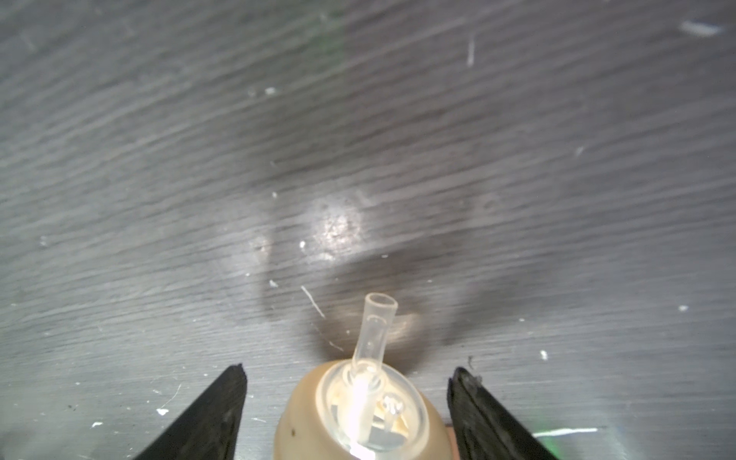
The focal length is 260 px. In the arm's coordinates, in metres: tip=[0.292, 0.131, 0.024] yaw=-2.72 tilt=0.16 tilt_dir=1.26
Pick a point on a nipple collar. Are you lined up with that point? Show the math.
Nipple collar: at (294, 421)
Spot straight below the gripper: (356, 379)
Offset right in the image ≈ -0.019 m
Offset up in the image ≈ 0.000 m
Image right, in the arm's axes = (cos(yaw), sin(yaw)) = (cos(-2.72), sin(-2.72)) = (-0.912, -0.409)
Image up, in the arm's axes = (-sin(yaw), cos(yaw)) = (0.409, -0.912)
Move = offset right × image right + offset up × image up = -0.019 × (-0.912, -0.409) + 0.000 × (0.409, -0.912) = (0.017, 0.008) m
Target = tip + move = (0.292, 0.131) + (0.017, 0.008) = (0.309, 0.139) m
Distance to move = √(0.017² + 0.008²) = 0.019 m
Lined up (within 0.02 m)? 0.019 < 0.02, so yes
